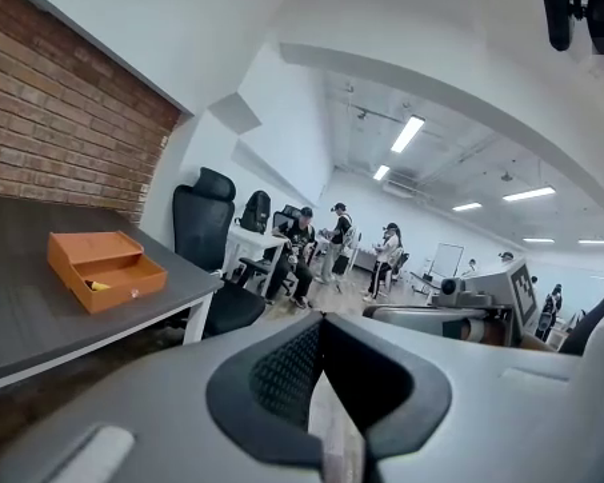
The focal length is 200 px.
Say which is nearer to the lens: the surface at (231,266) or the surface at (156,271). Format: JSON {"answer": "surface at (156,271)"}
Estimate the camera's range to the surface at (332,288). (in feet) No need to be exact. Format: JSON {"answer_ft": 12}
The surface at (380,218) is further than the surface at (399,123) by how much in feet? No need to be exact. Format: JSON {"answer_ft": 6}
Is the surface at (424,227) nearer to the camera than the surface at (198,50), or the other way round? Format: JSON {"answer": "surface at (198,50)"}
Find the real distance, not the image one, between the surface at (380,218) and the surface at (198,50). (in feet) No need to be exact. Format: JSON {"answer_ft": 15}
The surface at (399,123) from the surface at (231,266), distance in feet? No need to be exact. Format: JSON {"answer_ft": 10}
